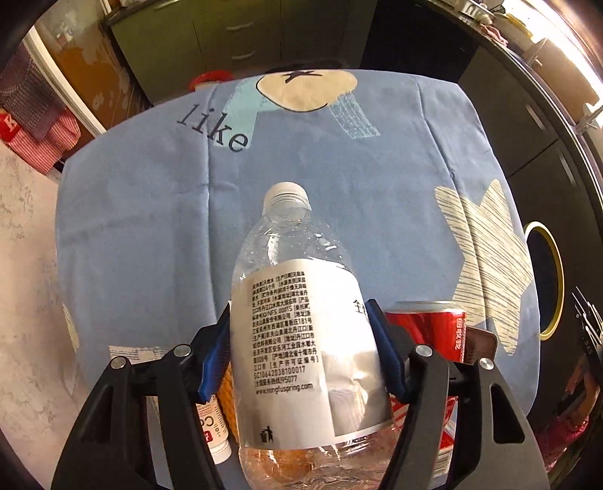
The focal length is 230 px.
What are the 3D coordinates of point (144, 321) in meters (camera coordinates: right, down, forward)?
(-0.143, 0.068, 0.174)

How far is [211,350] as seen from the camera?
7.8 centimetres

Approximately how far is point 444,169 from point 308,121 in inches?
6.56

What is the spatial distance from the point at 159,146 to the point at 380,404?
11.06 inches

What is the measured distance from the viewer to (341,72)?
226mm

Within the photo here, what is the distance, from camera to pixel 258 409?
2.56 inches

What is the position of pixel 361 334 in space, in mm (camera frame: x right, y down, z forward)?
(23, 32, 80)

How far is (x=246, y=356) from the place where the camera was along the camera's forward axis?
8.0cm

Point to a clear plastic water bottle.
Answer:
[298, 332]

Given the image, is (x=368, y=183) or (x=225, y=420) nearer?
(x=225, y=420)

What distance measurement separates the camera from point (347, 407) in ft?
0.201

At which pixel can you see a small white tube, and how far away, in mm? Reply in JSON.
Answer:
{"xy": [215, 430], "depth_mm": 125}

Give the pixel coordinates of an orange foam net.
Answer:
[226, 396]

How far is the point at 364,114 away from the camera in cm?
22.7

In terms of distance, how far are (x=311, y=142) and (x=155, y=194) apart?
0.550 ft

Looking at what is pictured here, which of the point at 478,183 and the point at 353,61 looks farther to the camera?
the point at 353,61

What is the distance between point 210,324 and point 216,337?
0.336 ft

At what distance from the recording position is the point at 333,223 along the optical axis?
0.201 metres

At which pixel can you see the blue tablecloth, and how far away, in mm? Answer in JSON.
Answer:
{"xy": [151, 226], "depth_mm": 192}

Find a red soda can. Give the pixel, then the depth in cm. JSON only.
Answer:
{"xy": [433, 332], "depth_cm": 12.0}

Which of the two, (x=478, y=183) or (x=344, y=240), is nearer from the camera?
(x=344, y=240)

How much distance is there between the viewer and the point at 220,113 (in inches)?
8.06
